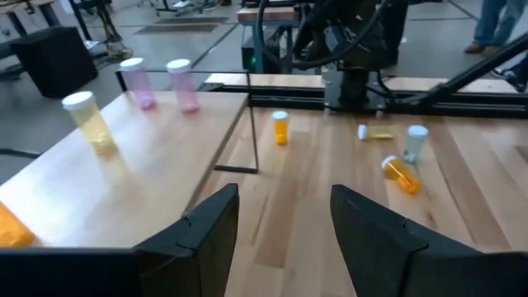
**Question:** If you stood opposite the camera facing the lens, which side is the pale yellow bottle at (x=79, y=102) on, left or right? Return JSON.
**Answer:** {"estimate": "right"}

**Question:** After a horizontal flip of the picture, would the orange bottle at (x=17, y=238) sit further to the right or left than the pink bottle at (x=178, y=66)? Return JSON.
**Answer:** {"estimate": "right"}

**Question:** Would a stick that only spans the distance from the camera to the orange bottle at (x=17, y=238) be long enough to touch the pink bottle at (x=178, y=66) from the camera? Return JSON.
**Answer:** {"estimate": "no"}

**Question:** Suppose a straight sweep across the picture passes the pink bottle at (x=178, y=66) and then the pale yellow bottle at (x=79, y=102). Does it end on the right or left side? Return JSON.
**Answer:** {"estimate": "left"}

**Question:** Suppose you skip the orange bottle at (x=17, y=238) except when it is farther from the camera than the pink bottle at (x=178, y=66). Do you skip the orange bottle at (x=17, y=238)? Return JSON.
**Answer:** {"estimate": "yes"}

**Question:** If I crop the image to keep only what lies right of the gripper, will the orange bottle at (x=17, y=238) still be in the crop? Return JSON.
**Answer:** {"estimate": "no"}

